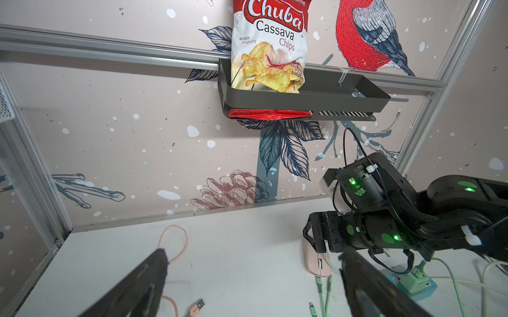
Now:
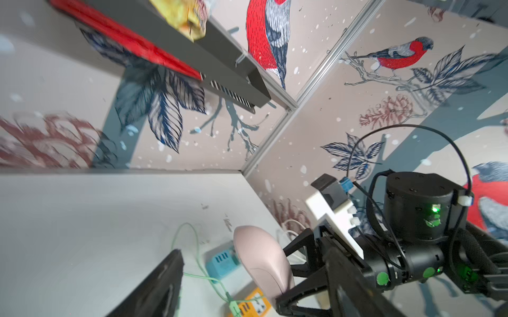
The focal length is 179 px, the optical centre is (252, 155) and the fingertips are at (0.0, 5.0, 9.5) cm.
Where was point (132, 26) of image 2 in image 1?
[261, 106]
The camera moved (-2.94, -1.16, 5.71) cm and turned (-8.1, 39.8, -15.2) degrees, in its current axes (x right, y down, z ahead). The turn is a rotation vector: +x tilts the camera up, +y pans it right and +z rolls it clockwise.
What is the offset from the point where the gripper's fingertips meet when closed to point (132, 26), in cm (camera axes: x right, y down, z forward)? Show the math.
Same point in image 1: (261, 106)
Lens distortion: small, but non-square pixels can throw off triangulation
Depth ~ 20.8 cm
Right of the camera ~ -14.1 cm
Down from the camera ~ -14.1 cm
Offset = (right, down, depth) - fingertips = (-14.1, -14.1, 20.8) - (0.0, 5.0, 9.5) = (-14.1, -19.1, 11.3) cm
Between the fingers? no
